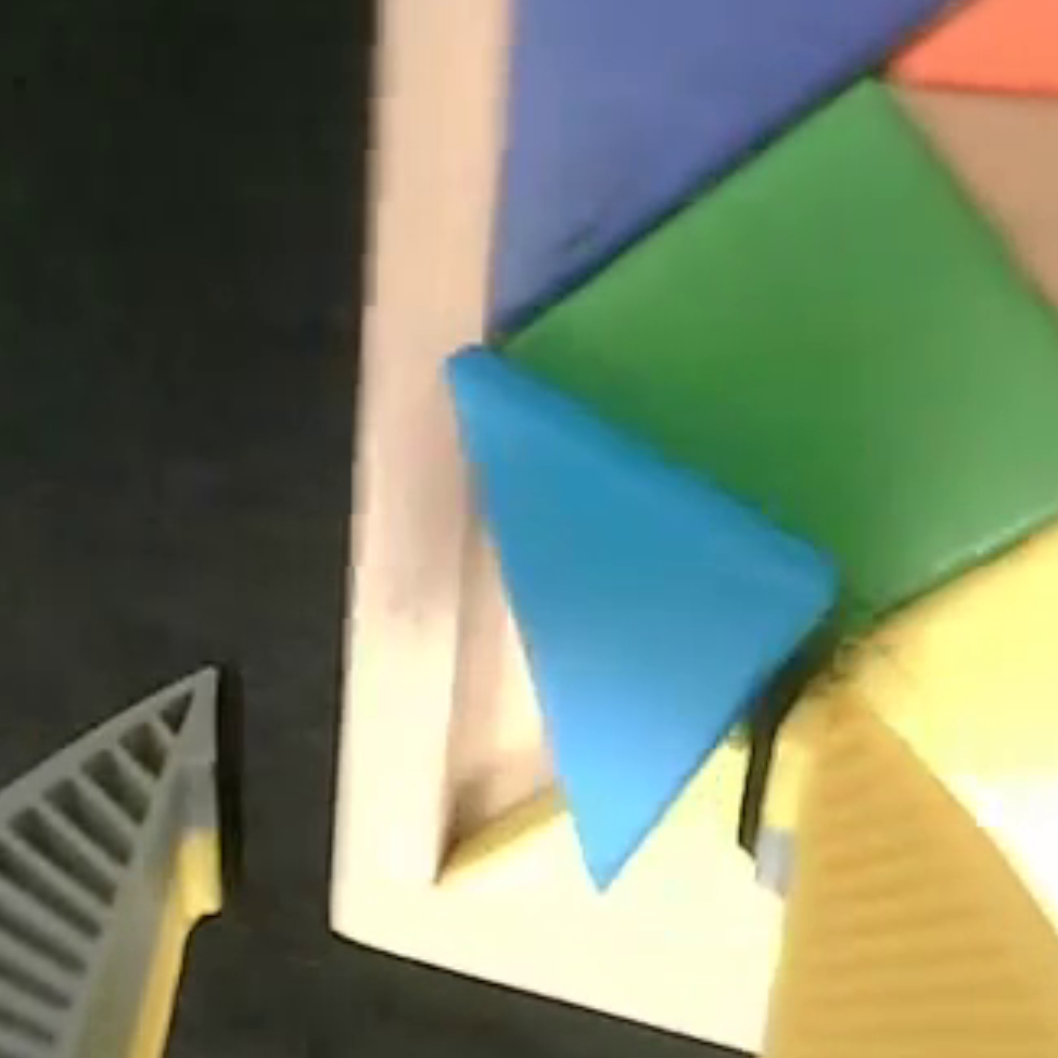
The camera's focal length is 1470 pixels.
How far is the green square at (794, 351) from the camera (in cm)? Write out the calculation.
Real span ≈ 3.9 cm
Endpoints: (686, 205), (958, 571)
Apparent span = sqrt((958 - 686)^2 + (571 - 205)^2) = 456 px
Depth = focal length * real span / apparent span = 1470 * 3.9 / 456 = 12.6 cm
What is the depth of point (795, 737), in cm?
12.6
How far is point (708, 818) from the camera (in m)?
0.148
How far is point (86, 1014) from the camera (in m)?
0.094
